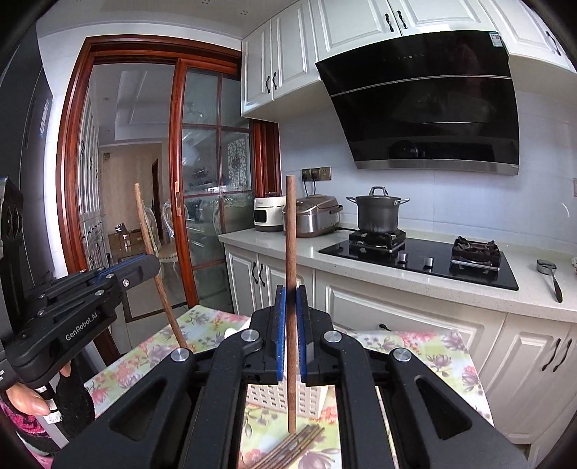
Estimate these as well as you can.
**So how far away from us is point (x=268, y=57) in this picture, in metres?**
1.1

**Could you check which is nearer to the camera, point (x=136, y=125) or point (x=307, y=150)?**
point (x=307, y=150)

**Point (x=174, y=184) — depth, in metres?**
1.3

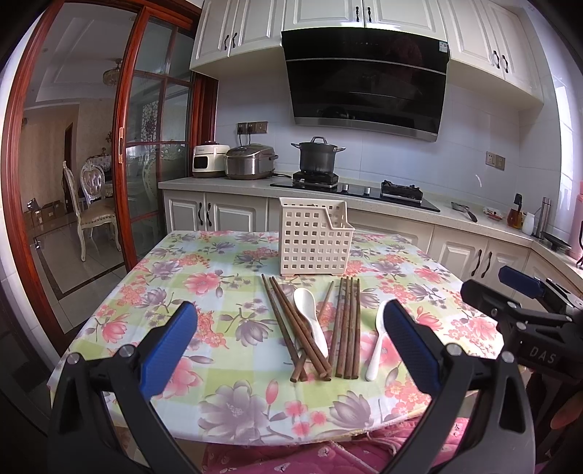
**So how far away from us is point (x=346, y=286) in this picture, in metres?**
0.4

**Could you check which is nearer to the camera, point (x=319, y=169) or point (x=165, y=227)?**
point (x=319, y=169)

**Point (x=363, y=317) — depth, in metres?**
0.3

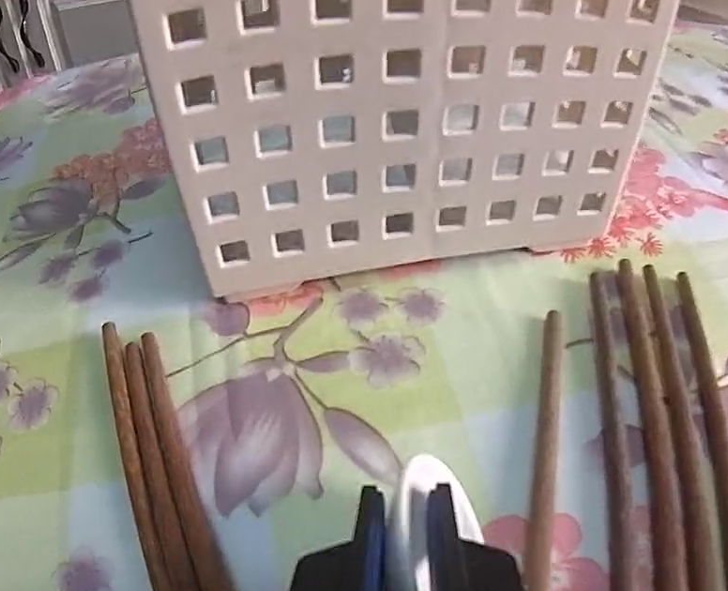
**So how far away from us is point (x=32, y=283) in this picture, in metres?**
0.2

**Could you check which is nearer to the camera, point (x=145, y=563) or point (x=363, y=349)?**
point (x=145, y=563)

